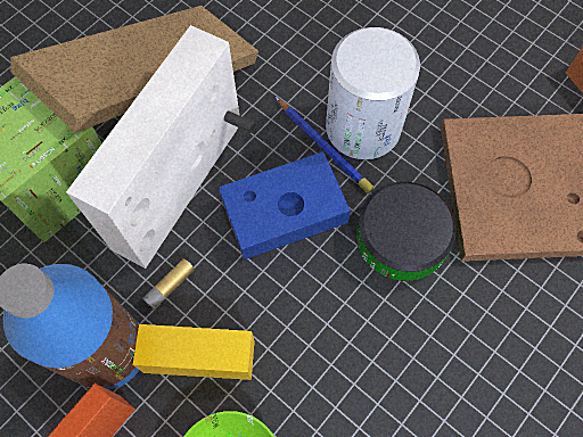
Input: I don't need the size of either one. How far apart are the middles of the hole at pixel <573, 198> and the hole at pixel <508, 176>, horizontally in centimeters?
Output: 6.1 centimetres
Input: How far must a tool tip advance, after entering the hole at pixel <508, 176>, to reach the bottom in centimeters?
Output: 0.4 centimetres
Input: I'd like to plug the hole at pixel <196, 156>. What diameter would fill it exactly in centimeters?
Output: 2.8 centimetres
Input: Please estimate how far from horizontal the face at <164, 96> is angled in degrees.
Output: 0°
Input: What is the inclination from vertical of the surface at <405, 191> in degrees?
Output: 90°
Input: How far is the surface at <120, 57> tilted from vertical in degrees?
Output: 63°
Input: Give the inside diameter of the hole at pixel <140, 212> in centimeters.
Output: 2.6 centimetres
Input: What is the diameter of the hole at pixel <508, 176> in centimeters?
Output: 4.3 centimetres
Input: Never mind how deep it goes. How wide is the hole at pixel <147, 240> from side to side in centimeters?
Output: 2.2 centimetres
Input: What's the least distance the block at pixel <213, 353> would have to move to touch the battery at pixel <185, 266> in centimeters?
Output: 2.1 centimetres
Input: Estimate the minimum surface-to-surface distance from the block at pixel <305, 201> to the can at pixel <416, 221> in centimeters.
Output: 0.9 centimetres
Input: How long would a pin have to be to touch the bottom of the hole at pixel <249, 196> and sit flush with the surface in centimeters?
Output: 0.4 centimetres
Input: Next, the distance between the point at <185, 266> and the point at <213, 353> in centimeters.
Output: 9.0 centimetres
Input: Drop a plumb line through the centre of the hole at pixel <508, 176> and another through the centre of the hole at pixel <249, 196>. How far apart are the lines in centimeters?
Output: 24.0 centimetres
